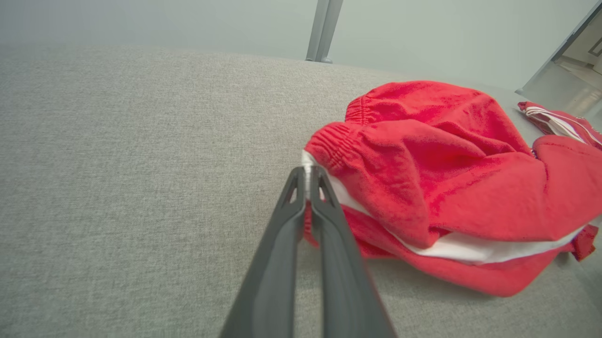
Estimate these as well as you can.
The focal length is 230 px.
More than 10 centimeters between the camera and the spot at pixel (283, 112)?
Yep
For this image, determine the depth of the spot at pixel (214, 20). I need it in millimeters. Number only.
568
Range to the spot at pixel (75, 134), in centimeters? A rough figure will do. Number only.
18
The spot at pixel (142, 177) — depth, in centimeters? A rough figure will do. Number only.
16
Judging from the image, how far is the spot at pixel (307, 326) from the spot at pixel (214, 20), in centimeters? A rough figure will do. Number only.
67
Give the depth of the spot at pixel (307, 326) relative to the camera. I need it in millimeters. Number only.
127
